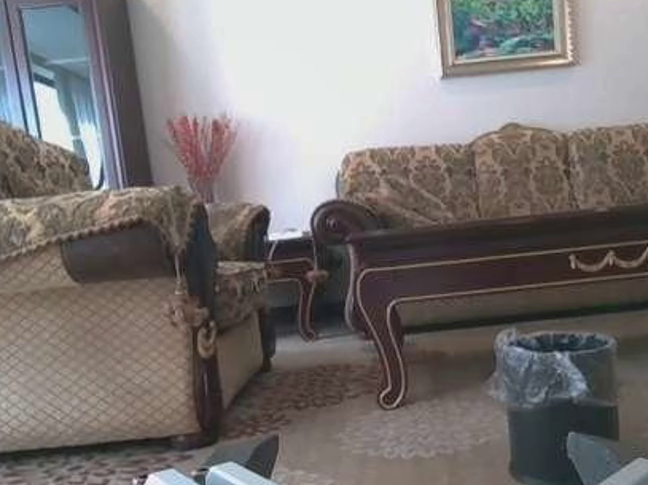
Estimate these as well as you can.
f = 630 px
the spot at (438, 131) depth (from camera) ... 376 centimetres.
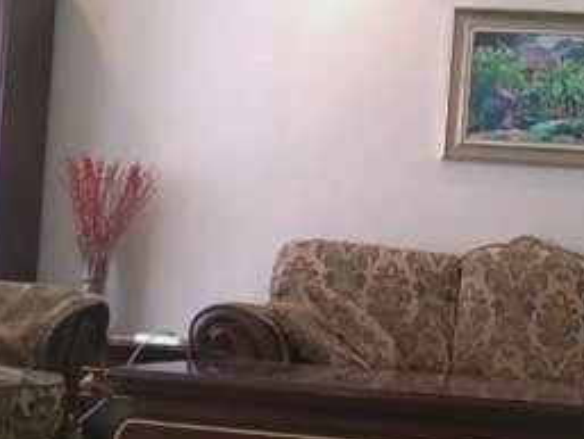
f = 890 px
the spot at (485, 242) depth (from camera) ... 373 centimetres.
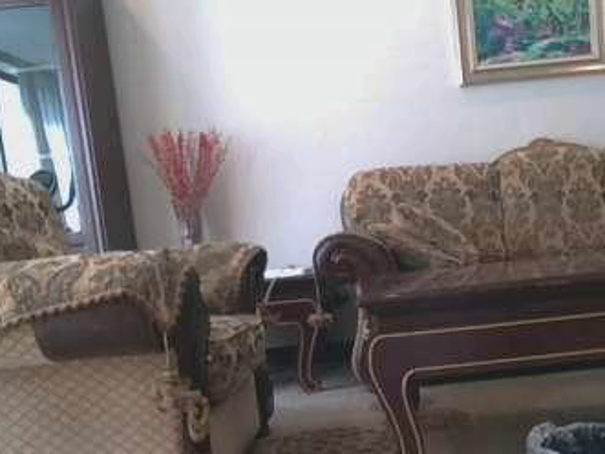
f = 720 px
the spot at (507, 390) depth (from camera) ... 263 centimetres.
